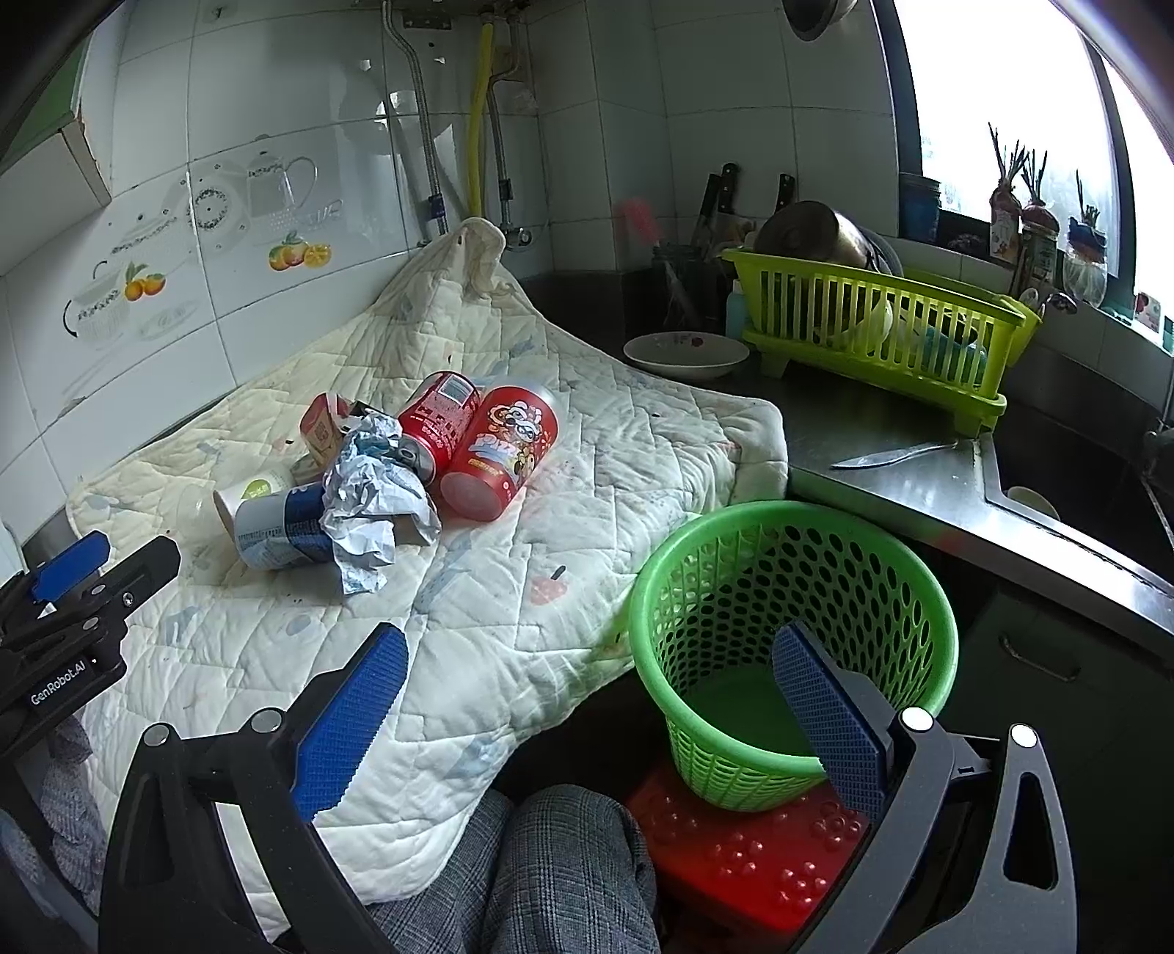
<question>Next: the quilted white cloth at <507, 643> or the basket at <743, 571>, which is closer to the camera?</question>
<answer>quilted white cloth</answer>
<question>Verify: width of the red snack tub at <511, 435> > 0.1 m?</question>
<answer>no</answer>
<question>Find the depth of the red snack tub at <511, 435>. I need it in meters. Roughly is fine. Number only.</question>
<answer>0.36</answer>
